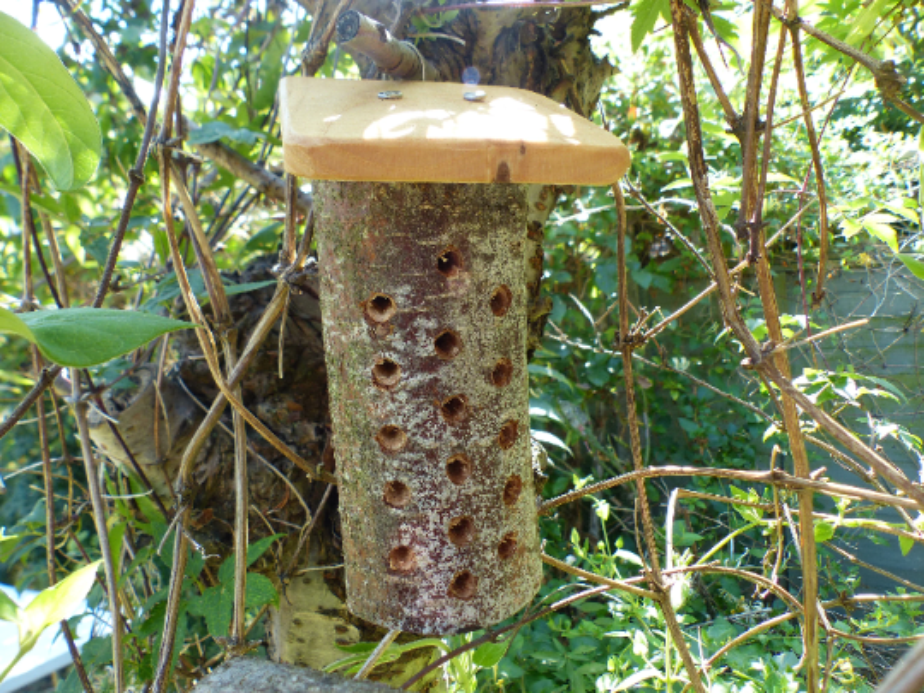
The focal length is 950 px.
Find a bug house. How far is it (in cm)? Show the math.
Location: (430, 329)
Edges: (430, 82), (435, 632)
Apparent span = √((435 − 430)² + (632 − 82)²) = 550 px
Physical span ≈ 25.5 cm
Distance = focal length × physical span ÷ apparent span = 950 × 25.5 ÷ 550 = 44.0 cm
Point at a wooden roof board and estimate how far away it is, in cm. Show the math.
Location: (440, 136)
Edges: (283, 122), (628, 153)
Apparent span = √((628 − 283)² + (153 − 122)²) = 346 px
Physical span ≈ 14.1 cm
Distance = focal length × physical span ÷ apparent span = 950 × 14.1 ÷ 346 = 38.7 cm
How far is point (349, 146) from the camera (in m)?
0.374
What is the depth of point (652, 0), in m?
0.461
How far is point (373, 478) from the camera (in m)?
0.453
